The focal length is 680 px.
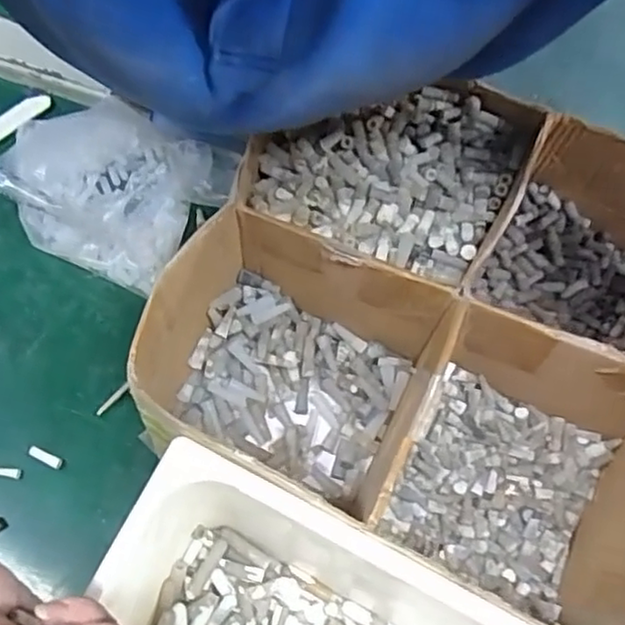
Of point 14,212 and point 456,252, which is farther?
point 14,212

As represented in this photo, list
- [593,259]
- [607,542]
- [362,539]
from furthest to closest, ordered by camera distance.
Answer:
[593,259] > [607,542] > [362,539]

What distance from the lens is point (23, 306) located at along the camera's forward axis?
1.550ft

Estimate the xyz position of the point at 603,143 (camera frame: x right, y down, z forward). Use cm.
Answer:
(16.2, -9.4, 40.5)

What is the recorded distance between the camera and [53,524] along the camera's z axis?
409mm

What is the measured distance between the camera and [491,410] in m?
0.419

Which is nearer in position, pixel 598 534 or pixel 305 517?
pixel 305 517

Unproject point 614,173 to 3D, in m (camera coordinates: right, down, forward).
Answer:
(0.175, -0.080, 0.421)

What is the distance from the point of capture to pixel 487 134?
1.368 feet

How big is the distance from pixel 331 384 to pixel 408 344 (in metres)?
0.056

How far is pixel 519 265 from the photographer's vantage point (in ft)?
1.466

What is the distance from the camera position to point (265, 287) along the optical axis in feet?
1.395

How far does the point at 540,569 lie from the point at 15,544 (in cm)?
31.8

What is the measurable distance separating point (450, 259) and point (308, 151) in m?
0.106

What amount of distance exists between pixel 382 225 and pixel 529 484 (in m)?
0.176

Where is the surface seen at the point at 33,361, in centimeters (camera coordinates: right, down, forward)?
(-19.6, 3.5, 45.6)

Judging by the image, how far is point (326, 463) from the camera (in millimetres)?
420

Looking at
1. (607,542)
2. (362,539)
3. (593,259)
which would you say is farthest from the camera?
(593,259)

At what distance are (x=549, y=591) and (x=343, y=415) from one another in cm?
15.3

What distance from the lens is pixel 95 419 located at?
0.441 m

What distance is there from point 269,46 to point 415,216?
14.4cm

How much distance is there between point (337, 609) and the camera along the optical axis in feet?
1.278

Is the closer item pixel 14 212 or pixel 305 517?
pixel 305 517
